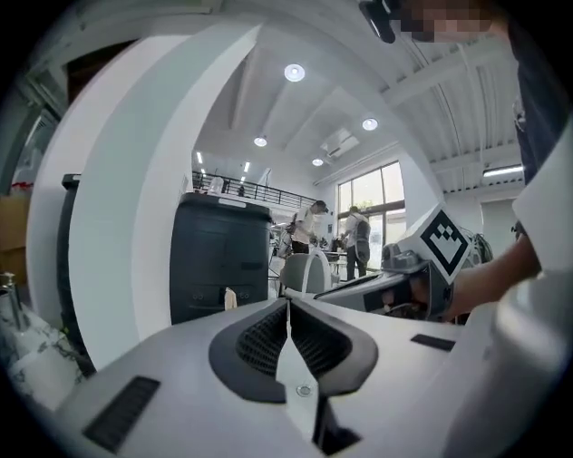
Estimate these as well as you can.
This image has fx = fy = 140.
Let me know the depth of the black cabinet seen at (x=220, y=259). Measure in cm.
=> I'd estimate 61.1 centimetres.
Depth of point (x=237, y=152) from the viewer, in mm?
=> It's about 5455 millimetres away.
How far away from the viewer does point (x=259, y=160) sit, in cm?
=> 588.1 centimetres or so.
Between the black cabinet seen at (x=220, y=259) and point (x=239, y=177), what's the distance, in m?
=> My estimate is 6.372 metres.
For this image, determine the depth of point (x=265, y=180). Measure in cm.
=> 635.4 centimetres from the camera.
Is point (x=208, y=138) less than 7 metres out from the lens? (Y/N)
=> Y
